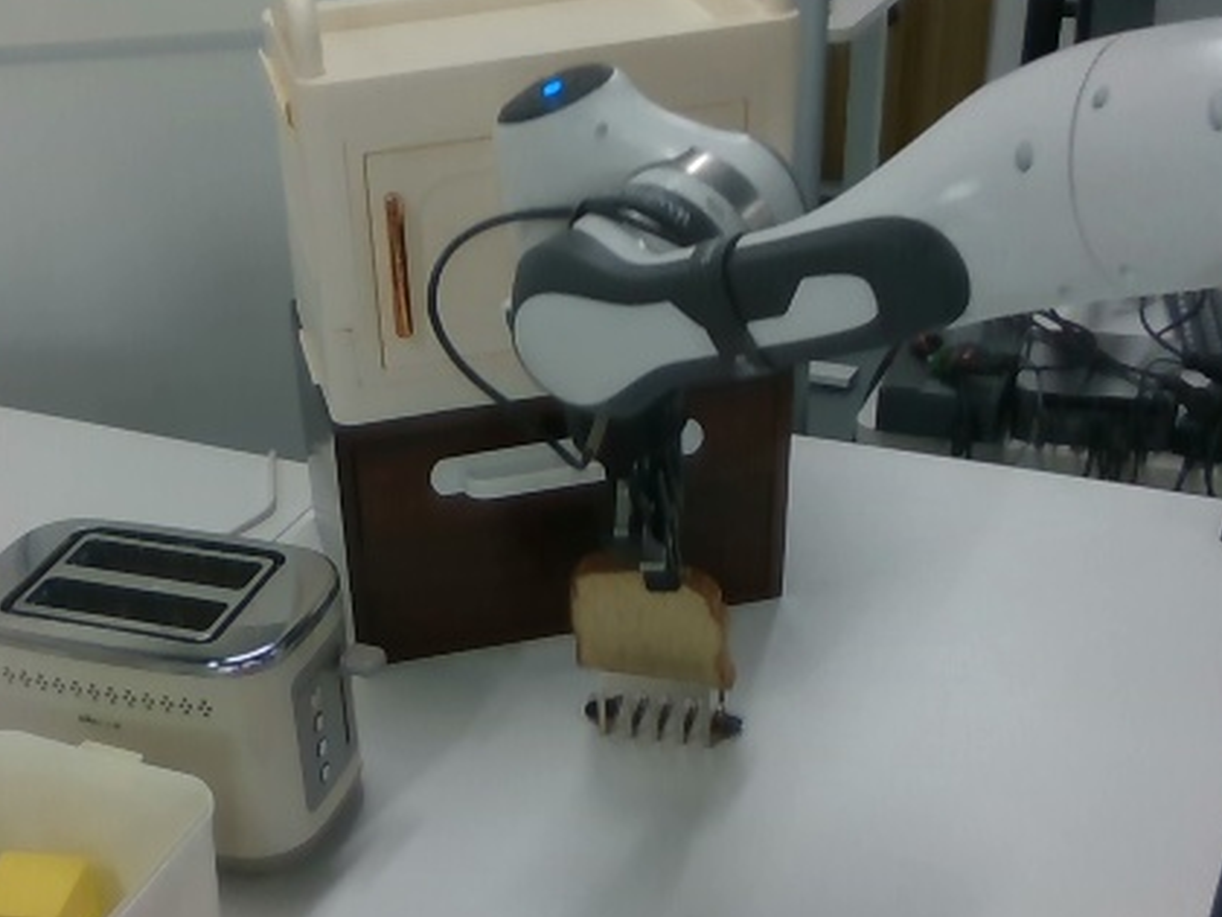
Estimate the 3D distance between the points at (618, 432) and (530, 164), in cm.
18.4
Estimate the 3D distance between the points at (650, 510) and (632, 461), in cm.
4.6
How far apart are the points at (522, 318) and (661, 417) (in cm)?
19.2
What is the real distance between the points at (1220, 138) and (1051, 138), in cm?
7.2
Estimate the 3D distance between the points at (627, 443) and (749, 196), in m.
0.200
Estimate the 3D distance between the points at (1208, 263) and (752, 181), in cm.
27.3
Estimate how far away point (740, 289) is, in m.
0.823
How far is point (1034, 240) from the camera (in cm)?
74.7
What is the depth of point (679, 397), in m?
1.085
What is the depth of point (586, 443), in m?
1.100
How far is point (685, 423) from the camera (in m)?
1.095
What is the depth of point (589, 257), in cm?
88.7
